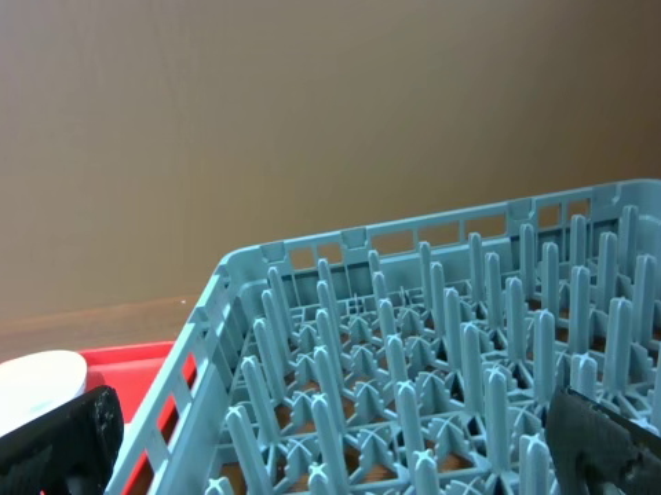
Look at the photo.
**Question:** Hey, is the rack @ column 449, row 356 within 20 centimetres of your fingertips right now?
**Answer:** No

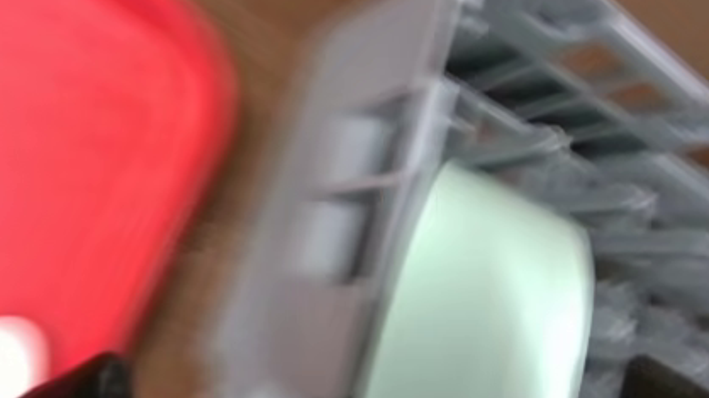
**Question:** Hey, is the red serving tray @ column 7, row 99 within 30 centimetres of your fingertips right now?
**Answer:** Yes

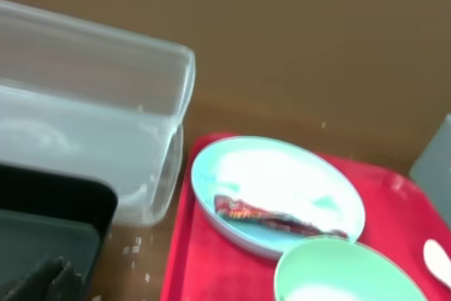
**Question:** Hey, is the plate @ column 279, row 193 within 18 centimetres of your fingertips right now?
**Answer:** No

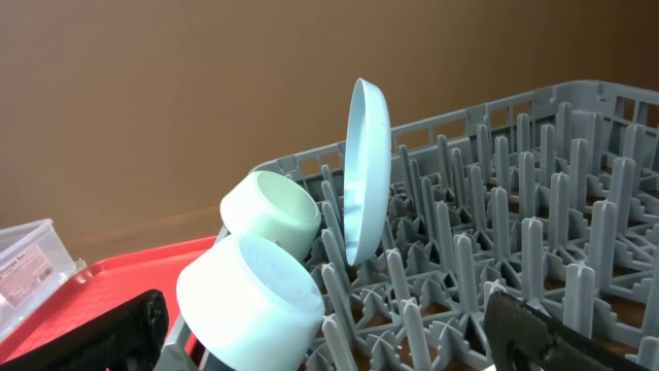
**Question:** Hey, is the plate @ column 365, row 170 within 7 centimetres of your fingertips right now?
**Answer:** No

